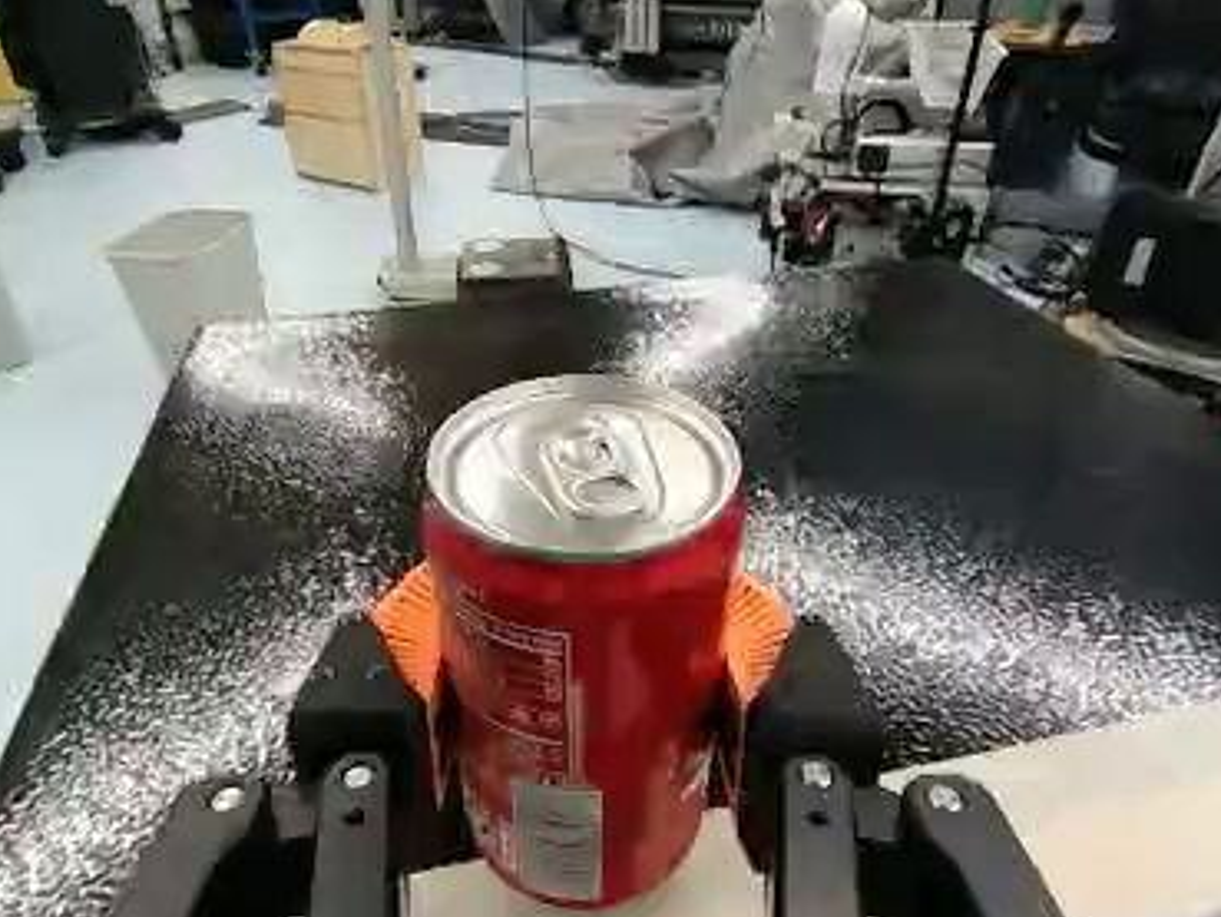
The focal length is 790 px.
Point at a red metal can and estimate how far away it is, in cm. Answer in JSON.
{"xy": [584, 696], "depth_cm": 13.6}
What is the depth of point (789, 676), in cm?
14.1
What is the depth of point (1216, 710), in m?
0.223
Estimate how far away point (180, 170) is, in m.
3.832
